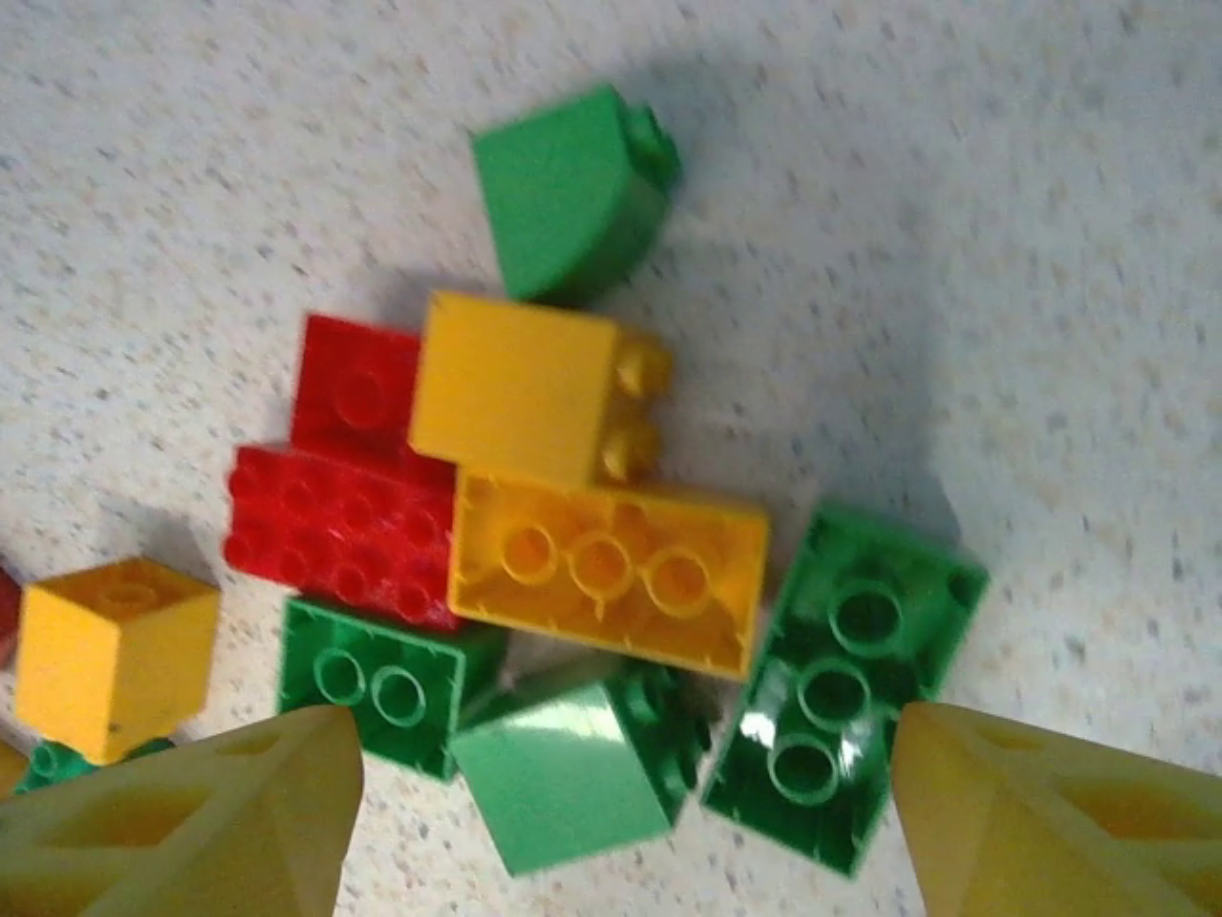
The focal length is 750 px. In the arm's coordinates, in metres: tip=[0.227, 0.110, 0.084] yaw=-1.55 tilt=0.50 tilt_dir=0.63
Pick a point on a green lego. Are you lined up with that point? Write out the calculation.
Green lego: at (875, 602)
Going straight down, the gripper lands at: (709, 626)
Error right in the picture ≈ 0.031 m
Error up in the picture ≈ 0.005 m
Picture right, in the arm's axes = (cos(yaw), sin(yaw)) = (cos(-1.55), sin(-1.55)) = (0.021, -1.000)
Picture up, in the arm's axes = (-sin(yaw), cos(yaw)) = (1.000, 0.021)
Move = error right · picture right + error up · picture up = 0.031 · (0.021, -1.000) + 0.005 · (1.000, 0.021) = (0.006, -0.031) m
Goal = tip + move = (0.227, 0.110) + (0.006, -0.031) = (0.233, 0.079) m
Distance to move = √(0.006² + (-0.031)²) = 0.032 m
Lined up (within 0.02 m)? 0.032 ≥ 0.02, so no
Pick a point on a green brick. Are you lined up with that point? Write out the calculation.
Green brick: at (405, 682)
Going straight down, the gripper lands at: (709, 626)
Error right in the picture ≈ -0.073 m
Error up in the picture ≈ -0.020 m
Picture right, in the arm's axes = (cos(yaw), sin(yaw)) = (cos(-1.55), sin(-1.55)) = (0.021, -1.000)
Picture up, in the arm's axes = (-sin(yaw), cos(yaw)) = (1.000, 0.021)
Move = error right · picture right + error up · picture up = -0.073 · (0.021, -1.000) + (-0.020) · (1.000, 0.021) = (-0.022, 0.073) m
Goal = tip + move = (0.227, 0.110) + (-0.022, 0.073) = (0.205, 0.183) m
Distance to move = √((-0.022)² + 0.073²) = 0.076 m
Lined up (within 0.02 m)? 0.076 ≥ 0.02, so no
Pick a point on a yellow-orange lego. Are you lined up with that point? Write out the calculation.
Yellow-orange lego: at (117, 635)
Going straight down, the gripper lands at: (709, 626)
Error right in the picture ≈ -0.141 m
Error up in the picture ≈ -0.009 m
Picture right, in the arm's axes = (cos(yaw), sin(yaw)) = (cos(-1.55), sin(-1.55)) = (0.021, -1.000)
Picture up, in the arm's axes = (-sin(yaw), cos(yaw)) = (1.000, 0.021)
Move = error right · picture right + error up · picture up = -0.141 · (0.021, -1.000) + (-0.009) · (1.000, 0.021) = (-0.012, 0.141) m
Goal = tip + move = (0.227, 0.110) + (-0.012, 0.141) = (0.215, 0.251) m
Distance to move = √((-0.012)² + 0.141²) = 0.142 m
Lined up (within 0.02 m)? 0.142 ≥ 0.02, so no
